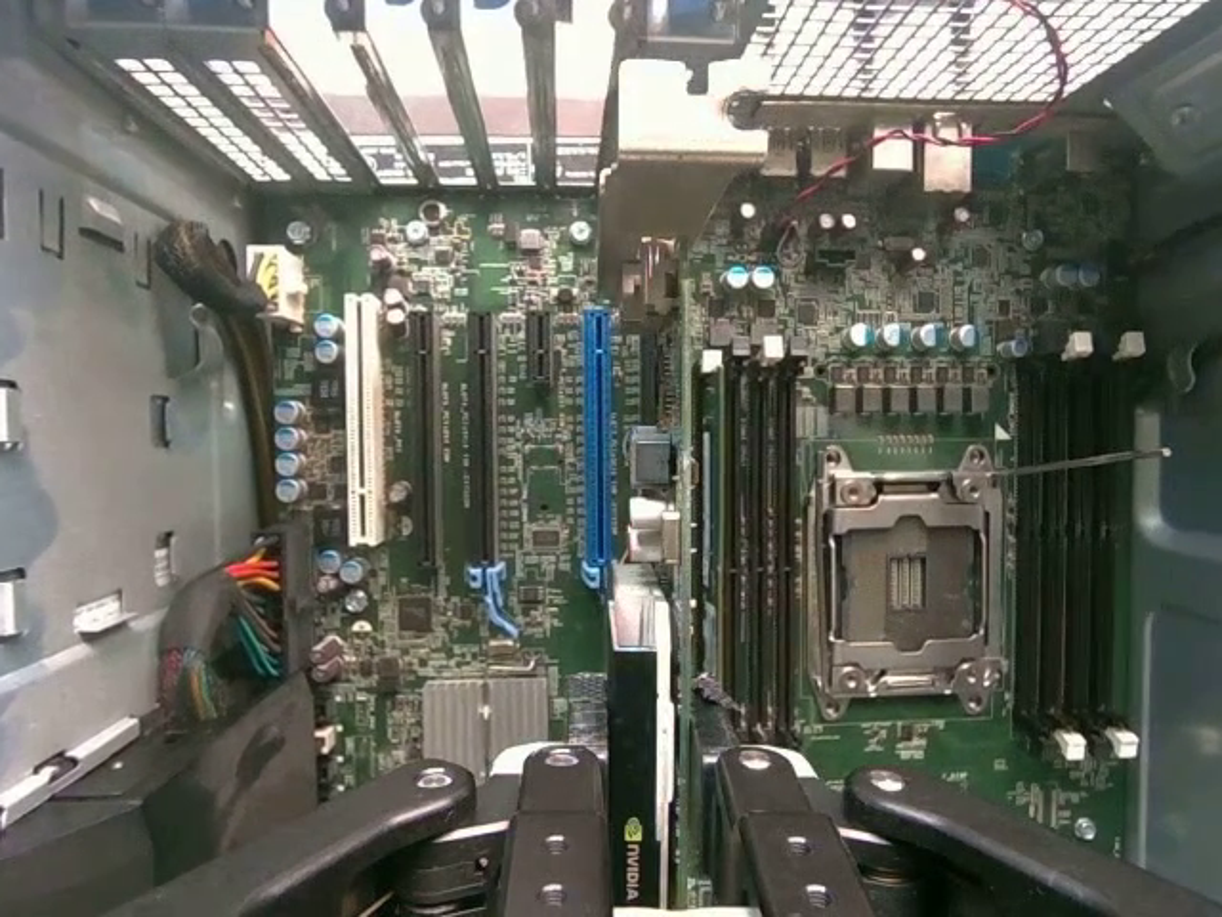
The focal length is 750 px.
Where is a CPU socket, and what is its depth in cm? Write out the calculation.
Pixel: (902, 545)
Opposite edges: (903, 473), (906, 697)
Size in pixels = √((906 − 903)² + (697 − 473)²) = 224 px
True size ≈ 8.4 cm
Depth = focal length × true size ÷ size in pixels = 750 × 8.4 ÷ 224 = 28.1 cm
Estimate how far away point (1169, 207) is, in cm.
26.6
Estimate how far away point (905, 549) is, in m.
0.281
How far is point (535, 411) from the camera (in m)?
0.273
